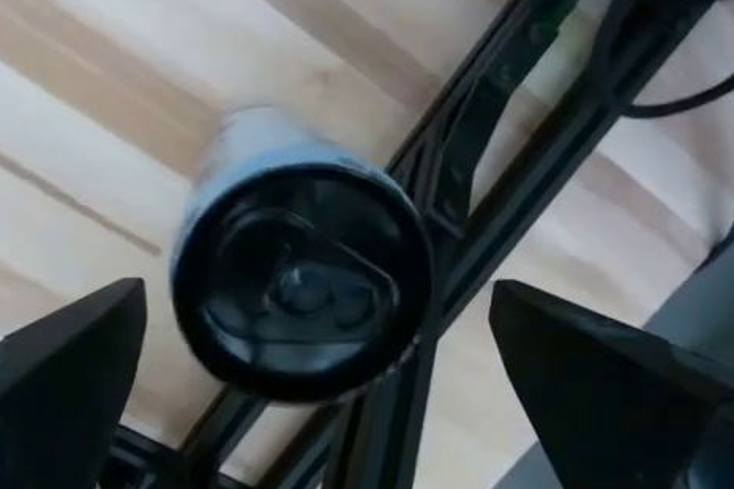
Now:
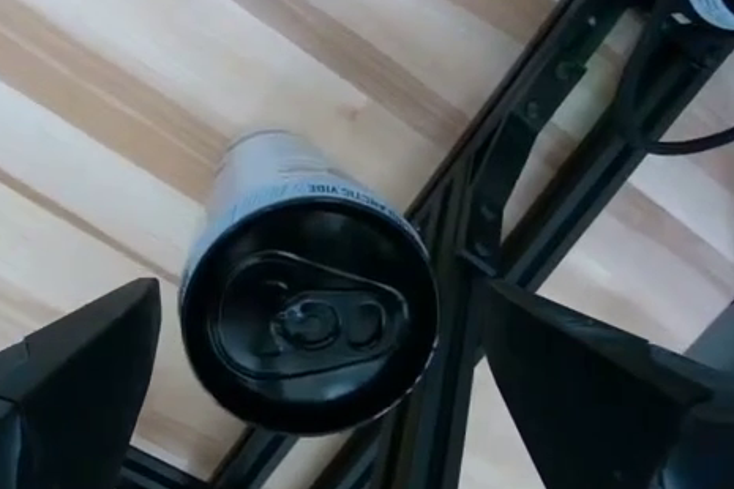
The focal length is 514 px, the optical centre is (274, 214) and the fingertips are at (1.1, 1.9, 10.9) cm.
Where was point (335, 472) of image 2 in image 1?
[303, 441]
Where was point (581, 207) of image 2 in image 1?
[553, 172]
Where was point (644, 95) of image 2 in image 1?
[617, 59]
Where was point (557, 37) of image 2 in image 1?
out of view
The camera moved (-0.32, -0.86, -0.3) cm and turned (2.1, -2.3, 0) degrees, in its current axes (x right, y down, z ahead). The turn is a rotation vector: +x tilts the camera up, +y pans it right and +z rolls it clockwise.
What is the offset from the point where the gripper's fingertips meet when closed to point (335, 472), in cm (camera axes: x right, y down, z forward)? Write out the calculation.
Same point in image 1: (303, 441)
Lens distortion: small, but the point shifts too little to triangulate reliably
Depth: about 30.2 cm
Right of the camera = (x - centre x) * depth / focal length = (335 - 274) * 30.2 / 514 = 3.6 cm
Down from the camera = (y - centre y) * depth / focal length = (472 - 214) * 30.2 / 514 = 15.2 cm
Offset = (right, down, depth) - fingertips = (3.6, 15.2, 30.2) - (1.1, 1.9, 10.9) = (2.5, 13.3, 19.3) cm
Is that point where the fingertips would close? no
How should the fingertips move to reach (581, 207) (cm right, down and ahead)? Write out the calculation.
Same point in image 1: (553, 172)
Lens distortion: small
Corrected for the turn = (553, 172) rotated by (-2.1, 2.3, 0) degrees = (580, 190)
Shift in y = 190 - 207 = -17 px
Pixels from centre = 190 - 214 = -24 px
Depth = (focal length * move down - pixels from centre * move ahead) / shift = (514 * (-0.86) - (-24) * (-0.3)) / (-17) = (-442.04 - 7.2) / (-17) = -449.24 / (-17) = 26.4 cm
Right of the camera: about 16.0 cm
Down from the camera: about -0.4 cm
Offset = (right, down, depth) - fingertips = (16.0, -0.4, 26.4) - (1.1, 1.9, 10.9) = (14.9, -2.3, 15.5) cm
Is that point where the fingertips would close? no
